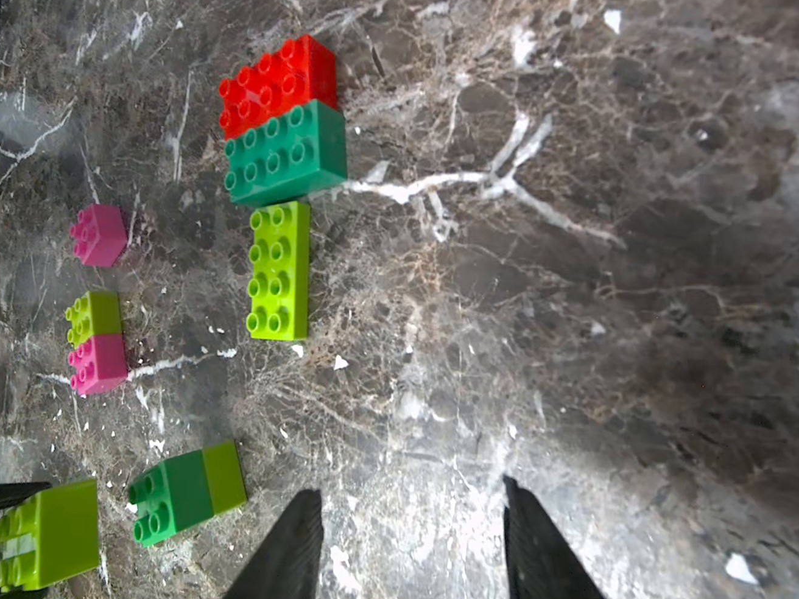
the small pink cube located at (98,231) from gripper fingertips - 31.3 centimetres
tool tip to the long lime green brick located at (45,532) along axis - 3.4 centimetres
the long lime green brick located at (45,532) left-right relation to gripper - Left
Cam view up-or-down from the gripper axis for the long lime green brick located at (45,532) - Down
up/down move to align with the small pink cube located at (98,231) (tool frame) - 2.1 centimetres down
